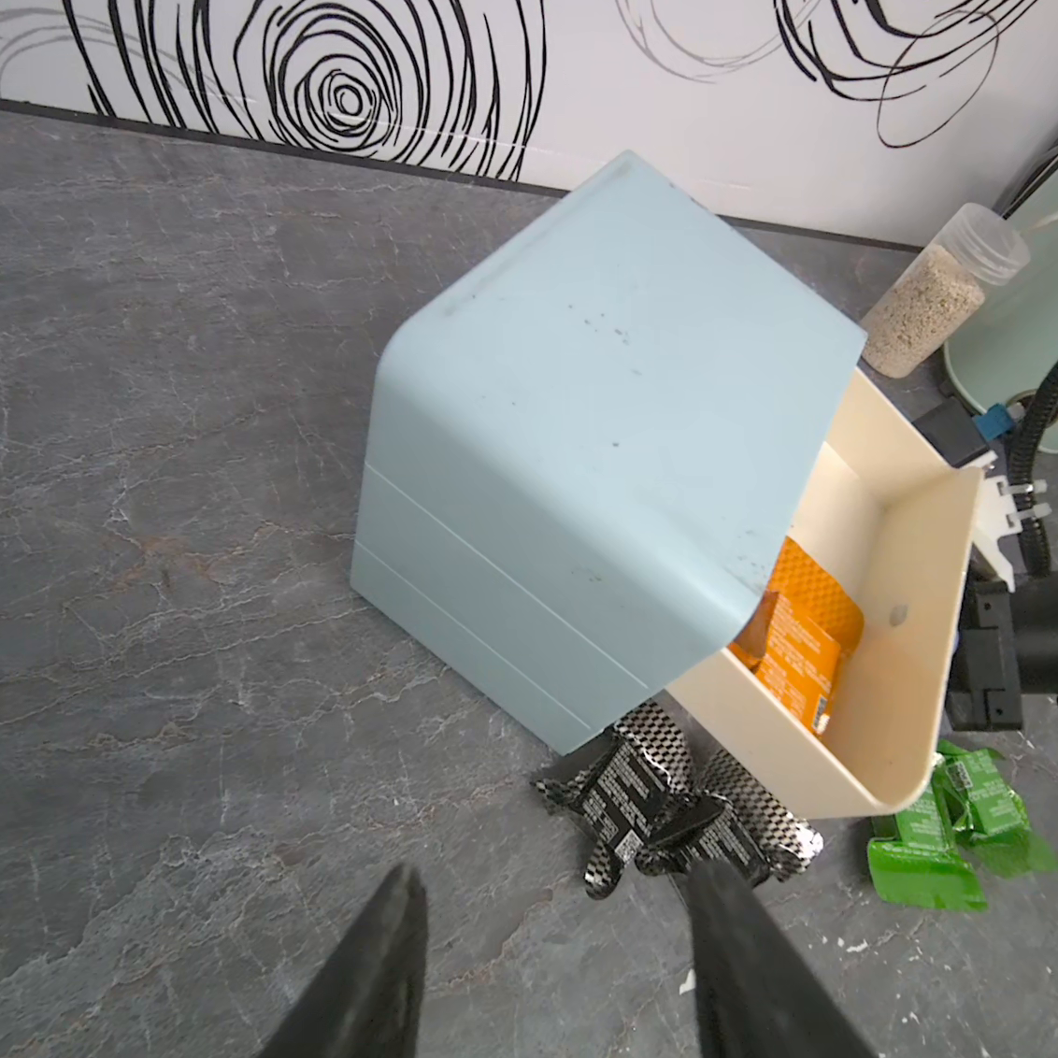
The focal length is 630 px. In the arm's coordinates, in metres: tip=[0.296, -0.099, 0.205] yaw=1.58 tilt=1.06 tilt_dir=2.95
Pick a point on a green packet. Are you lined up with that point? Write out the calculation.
Green packet: at (922, 875)
Spot straight below the gripper: (391, 925)
Offset right in the picture ≈ 0.274 m
Offset up in the picture ≈ 0.023 m
Picture right, in the arm's axes = (cos(yaw), sin(yaw)) = (cos(1.58), sin(1.58)) = (-0.009, 1.000)
Picture up, in the arm's axes = (-sin(yaw), cos(yaw)) = (-1.000, -0.009)
Move = offset right · picture right + offset up · picture up = 0.274 · (-0.009, 1.000) + 0.023 · (-1.000, -0.009) = (-0.025, 0.274) m
New position = tip + move = (0.296, -0.099) + (-0.025, 0.274) = (0.271, 0.175) m
Distance to move = √((-0.025)² + 0.274²) = 0.275 m
Lined up (within 0.02 m)? 0.275 ≥ 0.02, so no
